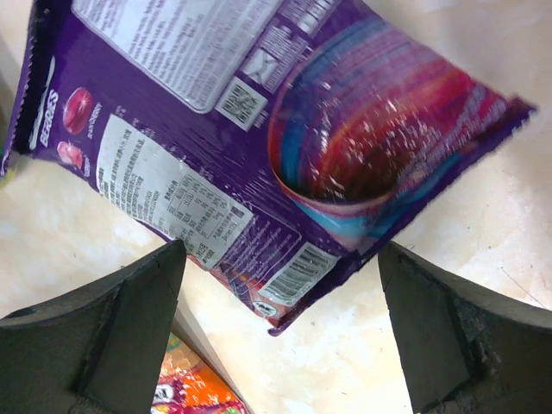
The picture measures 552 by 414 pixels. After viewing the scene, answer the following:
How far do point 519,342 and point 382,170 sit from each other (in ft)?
0.18

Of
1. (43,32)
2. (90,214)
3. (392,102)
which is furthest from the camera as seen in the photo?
(90,214)

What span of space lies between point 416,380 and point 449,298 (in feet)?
0.13

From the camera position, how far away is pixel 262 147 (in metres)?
0.11

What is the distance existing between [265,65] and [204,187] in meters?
0.04

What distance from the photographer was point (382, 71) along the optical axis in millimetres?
96

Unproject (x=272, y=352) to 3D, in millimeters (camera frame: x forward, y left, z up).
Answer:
(185, 4, -80)

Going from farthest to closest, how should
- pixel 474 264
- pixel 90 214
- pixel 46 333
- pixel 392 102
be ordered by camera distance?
pixel 90 214 → pixel 474 264 → pixel 392 102 → pixel 46 333

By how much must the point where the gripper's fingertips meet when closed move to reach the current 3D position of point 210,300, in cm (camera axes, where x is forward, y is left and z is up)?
(2.9, 3.8, -3.0)

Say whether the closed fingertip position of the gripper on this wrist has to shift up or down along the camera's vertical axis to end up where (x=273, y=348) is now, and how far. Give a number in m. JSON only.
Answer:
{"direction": "down", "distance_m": 0.058}

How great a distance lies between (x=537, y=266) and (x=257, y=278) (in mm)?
116

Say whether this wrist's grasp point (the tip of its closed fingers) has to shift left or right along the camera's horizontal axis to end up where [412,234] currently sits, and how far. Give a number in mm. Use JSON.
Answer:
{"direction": "right", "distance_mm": 55}

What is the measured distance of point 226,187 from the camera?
0.12 m

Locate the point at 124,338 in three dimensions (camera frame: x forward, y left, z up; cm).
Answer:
(9.4, 4.4, -3.7)

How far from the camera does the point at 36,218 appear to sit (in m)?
0.18

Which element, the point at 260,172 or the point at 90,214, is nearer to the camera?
the point at 260,172

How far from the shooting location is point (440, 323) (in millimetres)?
92

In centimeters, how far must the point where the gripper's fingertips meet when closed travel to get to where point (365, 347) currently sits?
7.1

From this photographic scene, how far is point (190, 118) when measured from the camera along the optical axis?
111mm

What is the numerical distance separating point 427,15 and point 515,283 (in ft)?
0.37

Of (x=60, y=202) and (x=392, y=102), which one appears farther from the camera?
(x=60, y=202)

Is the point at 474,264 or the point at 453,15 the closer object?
the point at 453,15

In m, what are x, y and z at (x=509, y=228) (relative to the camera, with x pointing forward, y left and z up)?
(0.134, -0.092, -0.008)

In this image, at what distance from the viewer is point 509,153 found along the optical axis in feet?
0.41

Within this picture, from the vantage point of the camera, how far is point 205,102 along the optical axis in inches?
4.25

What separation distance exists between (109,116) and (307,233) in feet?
0.26

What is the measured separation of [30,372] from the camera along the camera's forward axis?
0.06 m
